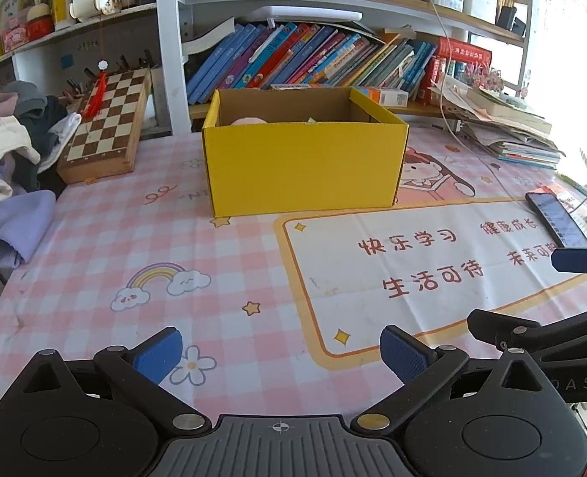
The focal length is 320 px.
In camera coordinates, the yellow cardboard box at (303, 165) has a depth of 36.4cm.
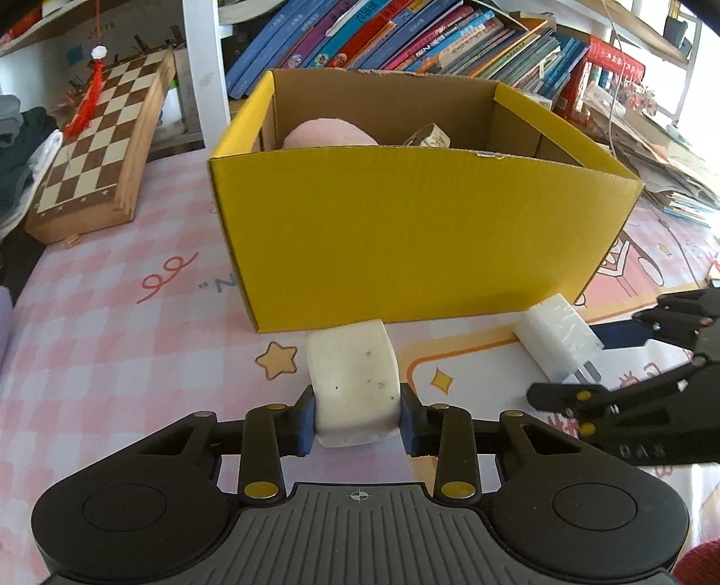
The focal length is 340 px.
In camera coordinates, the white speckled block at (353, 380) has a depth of 13.3cm.
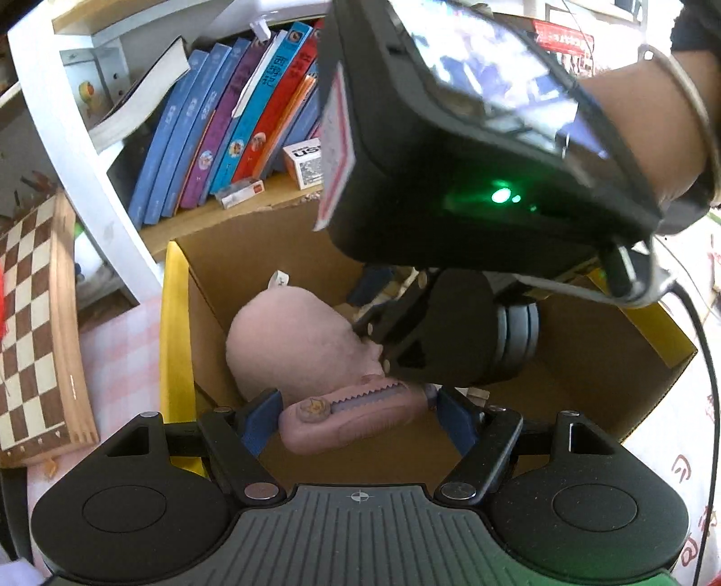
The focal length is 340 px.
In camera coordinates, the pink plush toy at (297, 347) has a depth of 19.0cm.
